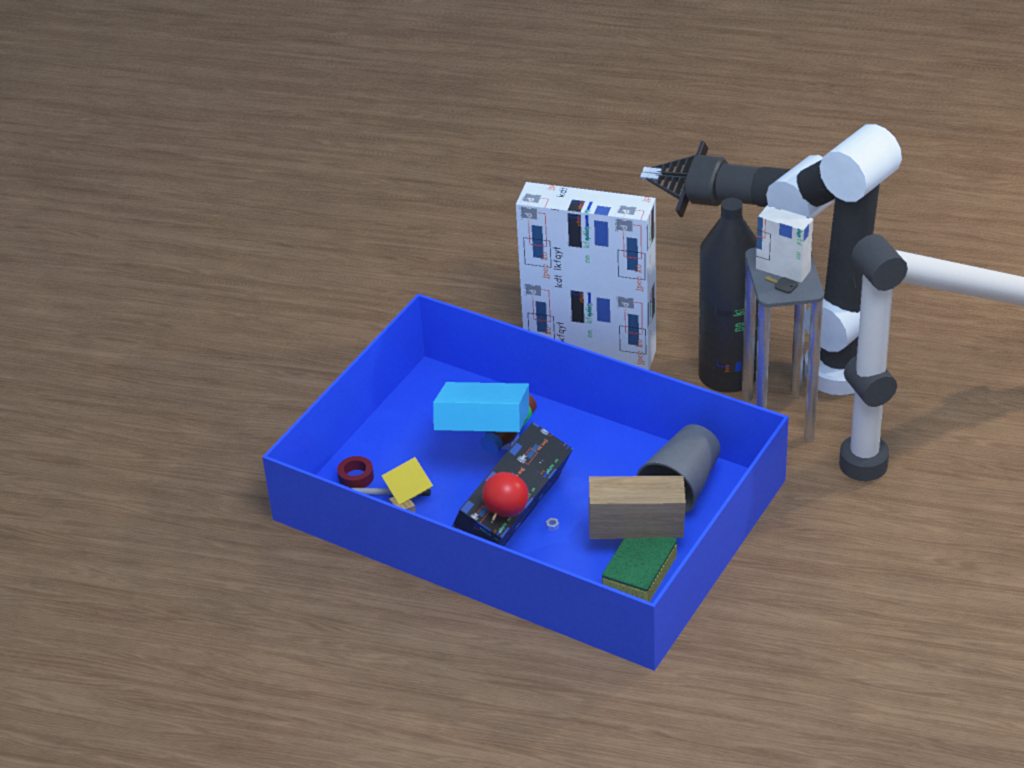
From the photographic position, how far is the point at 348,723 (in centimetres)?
269.2

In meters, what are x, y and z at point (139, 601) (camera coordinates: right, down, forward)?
(-0.503, 0.294, 2.872)

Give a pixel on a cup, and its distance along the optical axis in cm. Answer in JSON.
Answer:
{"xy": [686, 460], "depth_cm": 290.2}

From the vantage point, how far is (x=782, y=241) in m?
2.87

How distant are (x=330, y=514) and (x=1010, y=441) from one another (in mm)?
969

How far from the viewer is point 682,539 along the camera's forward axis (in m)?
2.91

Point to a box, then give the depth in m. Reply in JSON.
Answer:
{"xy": [784, 243], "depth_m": 2.866}

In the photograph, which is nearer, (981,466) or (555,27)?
(981,466)

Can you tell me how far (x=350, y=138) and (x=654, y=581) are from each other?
120.4cm

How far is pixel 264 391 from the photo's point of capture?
318.8 cm

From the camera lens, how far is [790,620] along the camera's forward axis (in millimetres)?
2788

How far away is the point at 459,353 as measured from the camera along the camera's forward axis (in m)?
3.18

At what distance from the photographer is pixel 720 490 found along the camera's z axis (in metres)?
2.97

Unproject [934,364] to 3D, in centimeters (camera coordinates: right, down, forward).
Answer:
(62.7, -2.9, 315.9)

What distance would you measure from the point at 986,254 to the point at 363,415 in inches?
40.37

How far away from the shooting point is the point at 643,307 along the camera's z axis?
3.10 meters

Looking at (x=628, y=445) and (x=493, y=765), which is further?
(x=628, y=445)

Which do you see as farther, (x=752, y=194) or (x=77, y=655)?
(x=752, y=194)

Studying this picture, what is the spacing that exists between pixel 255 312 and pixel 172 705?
0.80 metres
